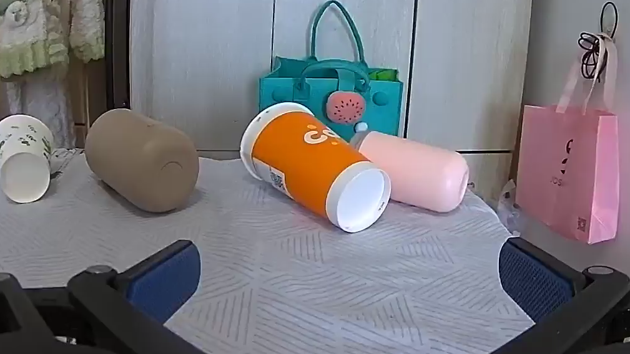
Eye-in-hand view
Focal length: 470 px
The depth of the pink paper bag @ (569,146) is 95.0 centimeters.
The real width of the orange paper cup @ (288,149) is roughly 7.0 centimeters.
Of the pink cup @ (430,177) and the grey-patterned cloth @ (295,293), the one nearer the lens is the grey-patterned cloth.
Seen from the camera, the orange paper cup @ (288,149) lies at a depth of 41.4 centimeters.
